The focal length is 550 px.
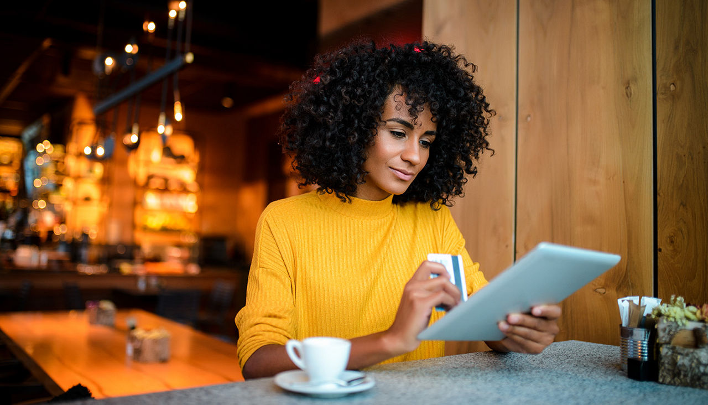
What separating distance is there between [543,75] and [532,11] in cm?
28

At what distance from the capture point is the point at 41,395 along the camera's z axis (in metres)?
2.27

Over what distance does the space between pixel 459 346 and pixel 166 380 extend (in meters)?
1.36

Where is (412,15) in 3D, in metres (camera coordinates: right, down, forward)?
(0.34, -1.08, 3.15)

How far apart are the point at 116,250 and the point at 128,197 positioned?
1208 mm

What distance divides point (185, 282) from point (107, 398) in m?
7.12

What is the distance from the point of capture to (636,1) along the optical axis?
1821 mm

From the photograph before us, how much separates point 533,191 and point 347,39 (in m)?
2.14

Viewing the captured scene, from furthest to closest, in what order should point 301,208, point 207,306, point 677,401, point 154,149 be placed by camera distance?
point 154,149
point 207,306
point 301,208
point 677,401

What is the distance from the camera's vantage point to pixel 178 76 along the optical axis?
8.10m

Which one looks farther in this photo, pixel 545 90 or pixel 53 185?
pixel 53 185

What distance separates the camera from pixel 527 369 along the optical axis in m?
1.24

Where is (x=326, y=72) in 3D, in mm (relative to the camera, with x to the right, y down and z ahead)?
(-83, -397, 1668)

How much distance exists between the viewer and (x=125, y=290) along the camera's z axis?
6496 mm

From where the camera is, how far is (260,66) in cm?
746

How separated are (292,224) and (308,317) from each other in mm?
265

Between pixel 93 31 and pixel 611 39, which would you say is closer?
pixel 611 39

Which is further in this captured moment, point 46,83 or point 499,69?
point 46,83

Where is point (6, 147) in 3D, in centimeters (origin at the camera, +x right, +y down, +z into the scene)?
(-696, -110, 1099)

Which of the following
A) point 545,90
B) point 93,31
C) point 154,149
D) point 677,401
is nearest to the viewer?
point 677,401

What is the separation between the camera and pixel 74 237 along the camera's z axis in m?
9.10

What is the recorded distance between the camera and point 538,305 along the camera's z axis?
1144 millimetres

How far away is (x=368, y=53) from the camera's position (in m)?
1.66
